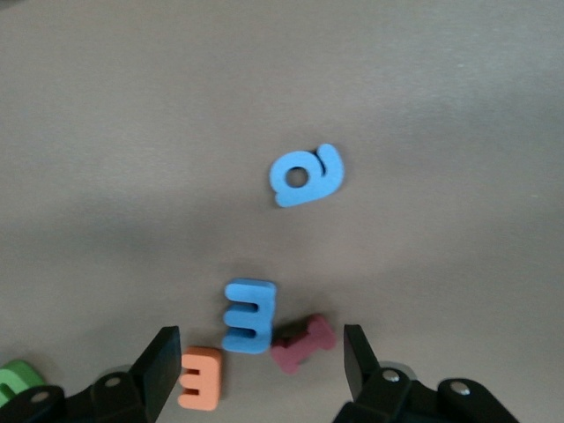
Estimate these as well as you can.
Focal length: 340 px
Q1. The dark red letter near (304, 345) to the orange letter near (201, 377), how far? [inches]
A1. The distance is about 2.2 in.

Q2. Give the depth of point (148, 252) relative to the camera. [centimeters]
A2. It's about 17.4 cm away.

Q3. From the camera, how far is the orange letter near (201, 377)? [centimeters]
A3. Roughly 17.5 cm.

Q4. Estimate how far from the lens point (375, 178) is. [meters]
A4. The depth is 0.162 m.

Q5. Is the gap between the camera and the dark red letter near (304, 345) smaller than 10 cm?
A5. no

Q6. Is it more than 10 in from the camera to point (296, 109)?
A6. no

